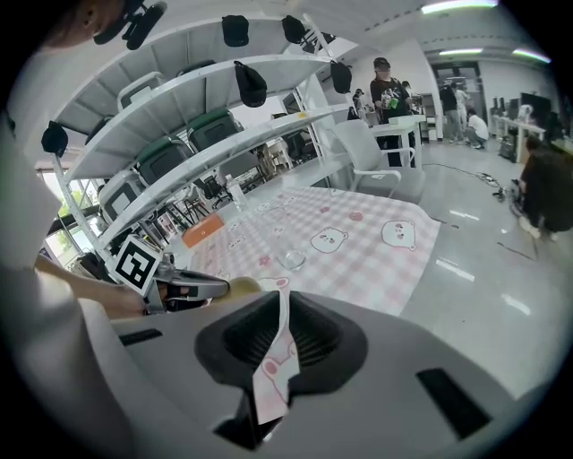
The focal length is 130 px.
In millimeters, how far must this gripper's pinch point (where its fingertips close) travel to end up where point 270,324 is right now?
28

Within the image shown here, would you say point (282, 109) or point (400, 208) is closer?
point (400, 208)

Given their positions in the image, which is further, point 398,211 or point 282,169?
point 282,169

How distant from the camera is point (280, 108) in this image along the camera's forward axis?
2.838m

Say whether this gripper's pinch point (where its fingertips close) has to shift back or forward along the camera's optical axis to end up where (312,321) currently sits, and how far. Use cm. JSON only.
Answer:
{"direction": "back", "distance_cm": 3.3}

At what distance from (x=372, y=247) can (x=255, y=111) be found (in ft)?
12.873

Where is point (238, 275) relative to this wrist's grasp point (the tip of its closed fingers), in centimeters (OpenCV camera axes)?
(-12.7, 8.0, 23.7)

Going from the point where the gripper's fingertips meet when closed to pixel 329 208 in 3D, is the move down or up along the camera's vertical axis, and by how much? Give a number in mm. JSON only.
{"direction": "up", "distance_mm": 112}

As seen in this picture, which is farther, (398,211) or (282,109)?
(282,109)

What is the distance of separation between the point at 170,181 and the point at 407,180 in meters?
1.348

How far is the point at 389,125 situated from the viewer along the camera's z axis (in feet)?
3.421

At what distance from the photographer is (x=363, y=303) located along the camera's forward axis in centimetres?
17.3

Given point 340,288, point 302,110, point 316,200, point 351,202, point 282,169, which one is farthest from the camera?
point 282,169

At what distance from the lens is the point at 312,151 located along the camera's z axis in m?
1.869

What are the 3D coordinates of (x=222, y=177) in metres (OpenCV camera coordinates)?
(-0.649, -0.494, 1.222)

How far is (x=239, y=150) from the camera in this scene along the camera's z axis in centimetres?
107.7

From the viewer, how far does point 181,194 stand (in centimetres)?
293.5

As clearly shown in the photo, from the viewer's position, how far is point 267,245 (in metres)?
0.404

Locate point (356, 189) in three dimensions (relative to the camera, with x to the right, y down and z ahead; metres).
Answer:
(0.514, -0.277, 0.926)

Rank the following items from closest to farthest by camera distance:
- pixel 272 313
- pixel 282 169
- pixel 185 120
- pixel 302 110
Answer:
pixel 272 313, pixel 185 120, pixel 302 110, pixel 282 169

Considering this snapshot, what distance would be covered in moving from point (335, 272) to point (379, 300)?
0.301 ft

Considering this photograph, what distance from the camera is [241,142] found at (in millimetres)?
589

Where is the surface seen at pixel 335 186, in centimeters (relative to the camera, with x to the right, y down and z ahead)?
(61.6, -52.9, 166.1)

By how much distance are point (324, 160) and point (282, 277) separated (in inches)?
50.16

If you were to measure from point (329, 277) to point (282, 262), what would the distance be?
0.123 meters

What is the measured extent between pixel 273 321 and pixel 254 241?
37.0 centimetres

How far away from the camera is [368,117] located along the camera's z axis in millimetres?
2884
